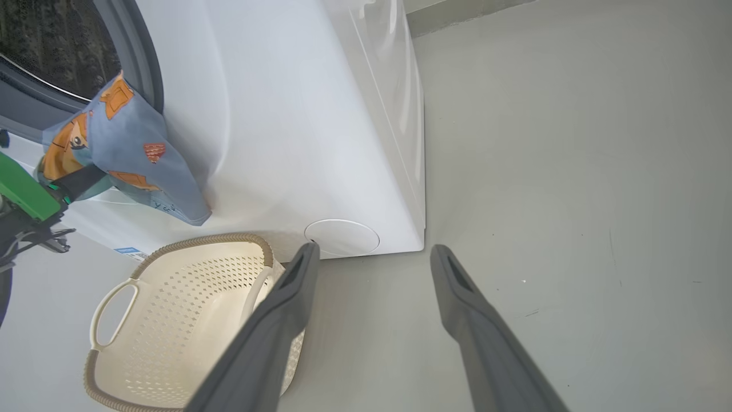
Checking: how far is the basket seen at column 171, row 320 from my camera right now? Reply in plain English. Answer: 47.0 centimeters from the camera.
Give the depth of the point at column 367, row 162 relative to the camera. Reply in plain English. Answer: Approximately 26.2 centimeters.
Distance of the point at column 354, row 378 from the lens? Reply in plain English. Answer: It's about 35.6 centimeters away.
What's the distance to the washing machine seen at column 285, row 114 from the camera position? Reply in plain English. Answer: It's 22.6 centimeters away.
